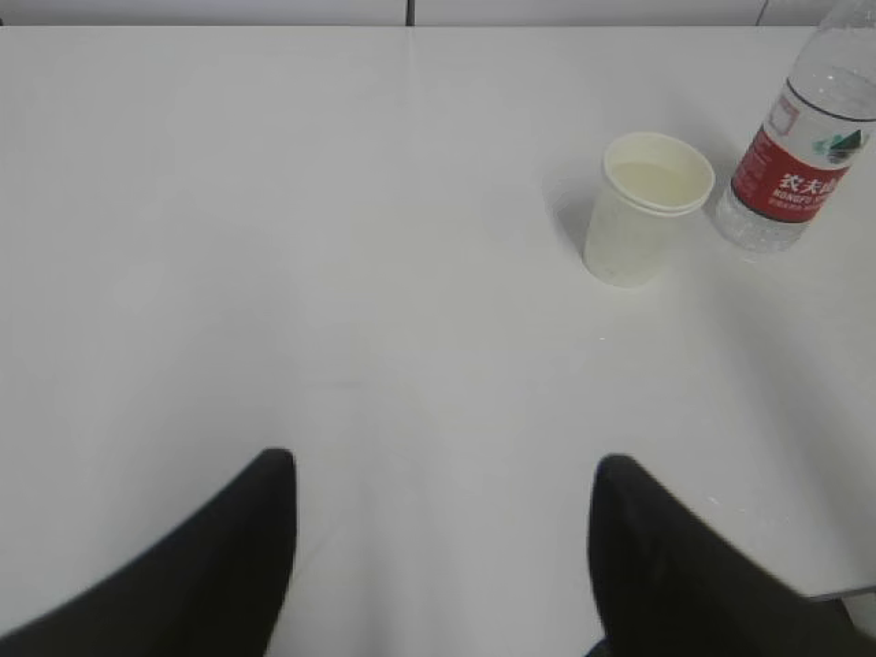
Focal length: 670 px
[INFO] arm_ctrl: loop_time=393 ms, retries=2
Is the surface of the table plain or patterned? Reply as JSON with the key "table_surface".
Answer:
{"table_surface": "plain"}
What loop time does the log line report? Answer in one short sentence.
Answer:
The loop time is 393 ms.
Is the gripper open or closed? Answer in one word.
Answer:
Open
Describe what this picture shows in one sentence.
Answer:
A white cup and a clear plastic bottle with a red label stand on a white table, with two dark gripper fingers spread apart in the foreground.
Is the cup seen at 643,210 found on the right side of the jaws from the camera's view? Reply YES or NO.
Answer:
YES.
